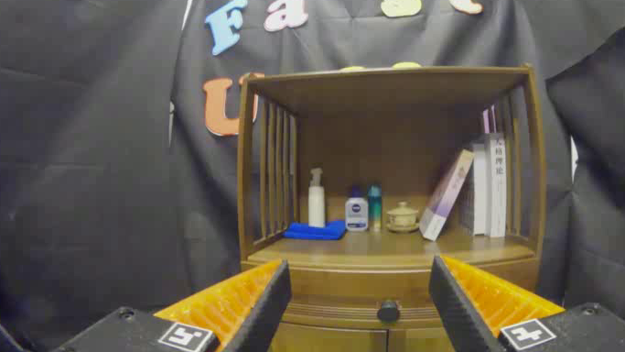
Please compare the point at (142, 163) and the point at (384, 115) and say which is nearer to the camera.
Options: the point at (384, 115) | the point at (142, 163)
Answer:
the point at (384, 115)
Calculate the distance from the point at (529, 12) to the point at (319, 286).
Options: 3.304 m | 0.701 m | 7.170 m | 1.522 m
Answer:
1.522 m
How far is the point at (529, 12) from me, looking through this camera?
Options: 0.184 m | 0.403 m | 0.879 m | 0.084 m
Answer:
0.879 m
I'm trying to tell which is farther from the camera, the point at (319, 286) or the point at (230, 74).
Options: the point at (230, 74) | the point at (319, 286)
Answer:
the point at (230, 74)
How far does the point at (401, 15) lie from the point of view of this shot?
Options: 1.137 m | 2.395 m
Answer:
1.137 m
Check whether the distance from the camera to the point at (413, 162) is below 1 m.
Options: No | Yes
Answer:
Yes
